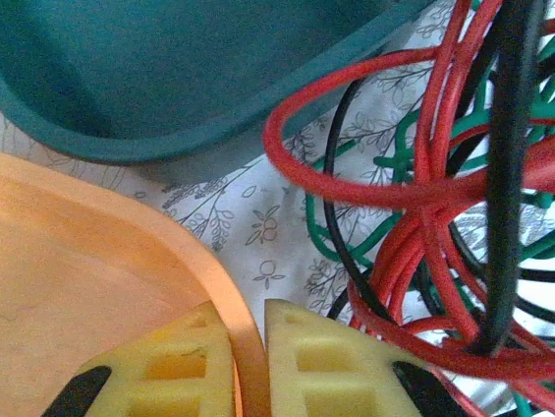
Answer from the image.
> Is the orange tray at column 51, row 268 found on the right side of the jaws from the camera's view? Answer yes or no.
no
> The orange tray at column 51, row 268: how far in front of the fingers, along the direction the hand points?
~3.5cm
> pointing line of jaws within 4.6cm of the teal tray at column 126, row 53
Answer yes or no.
no
> How far forward, along the gripper's axis, is the teal tray at column 126, row 53 from the tips of the jaws?
~11.1cm
